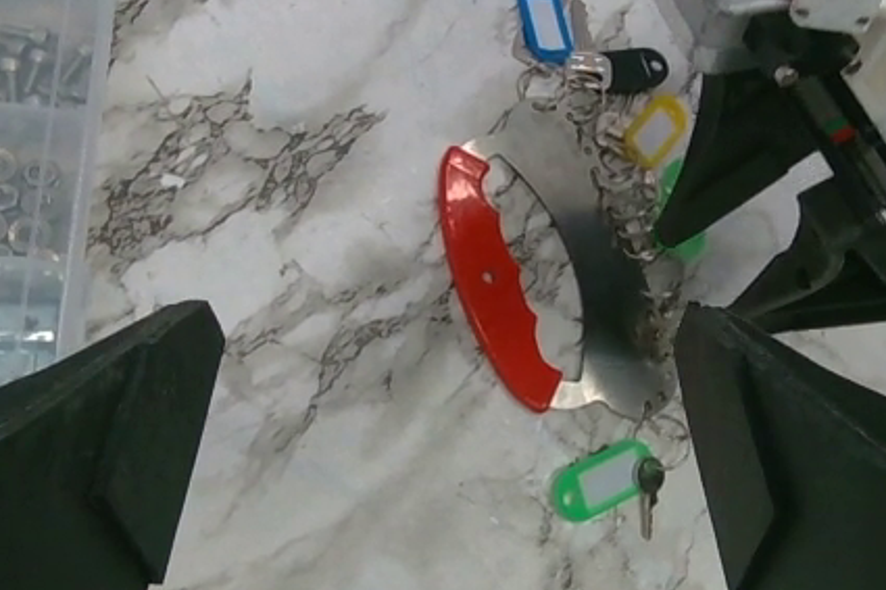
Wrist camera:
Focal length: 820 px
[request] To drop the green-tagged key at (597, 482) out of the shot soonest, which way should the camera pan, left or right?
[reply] Left
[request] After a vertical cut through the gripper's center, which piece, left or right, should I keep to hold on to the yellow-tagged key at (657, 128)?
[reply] Right
